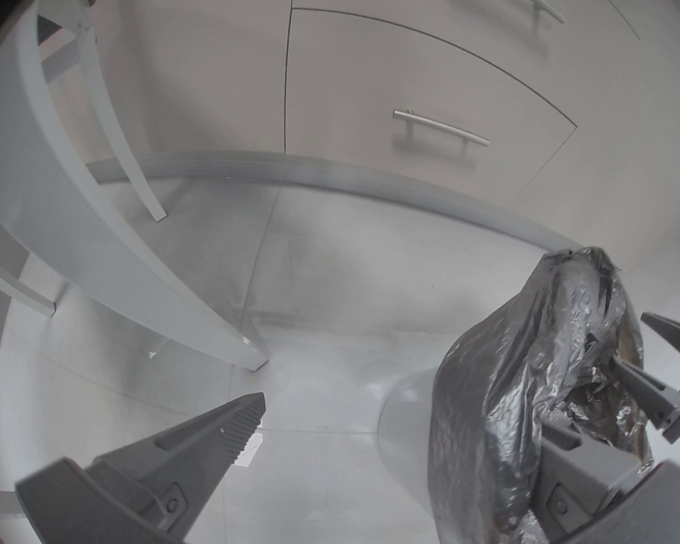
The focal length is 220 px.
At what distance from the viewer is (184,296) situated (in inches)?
4.13

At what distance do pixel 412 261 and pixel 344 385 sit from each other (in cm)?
26.8

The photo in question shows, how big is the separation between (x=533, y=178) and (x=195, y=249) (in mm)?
659

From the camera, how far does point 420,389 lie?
0.30 metres

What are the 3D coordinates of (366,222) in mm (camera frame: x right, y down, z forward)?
(55, -104, 458)

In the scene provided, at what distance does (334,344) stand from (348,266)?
14.3 cm

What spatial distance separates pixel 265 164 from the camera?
1.457 feet

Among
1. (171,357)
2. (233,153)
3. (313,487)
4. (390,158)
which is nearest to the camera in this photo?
(313,487)

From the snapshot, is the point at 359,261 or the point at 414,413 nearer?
the point at 414,413

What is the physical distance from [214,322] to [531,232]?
777 millimetres

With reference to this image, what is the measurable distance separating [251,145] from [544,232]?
805 mm

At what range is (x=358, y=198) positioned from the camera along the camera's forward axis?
1.615ft

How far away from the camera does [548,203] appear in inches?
13.81

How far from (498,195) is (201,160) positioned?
2.102 ft

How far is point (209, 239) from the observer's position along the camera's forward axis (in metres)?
0.39

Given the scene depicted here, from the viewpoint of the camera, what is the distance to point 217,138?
32.9 cm

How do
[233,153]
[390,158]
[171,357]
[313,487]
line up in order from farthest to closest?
[233,153], [390,158], [171,357], [313,487]

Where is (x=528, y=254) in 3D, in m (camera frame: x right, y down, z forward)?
(0.554, -0.065, 0.513)

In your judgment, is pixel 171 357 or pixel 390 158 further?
pixel 390 158

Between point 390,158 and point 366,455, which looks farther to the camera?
point 390,158

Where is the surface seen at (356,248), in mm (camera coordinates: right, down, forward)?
(30, -46, 419)

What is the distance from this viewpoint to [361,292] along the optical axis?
1.220ft

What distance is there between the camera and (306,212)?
448 mm
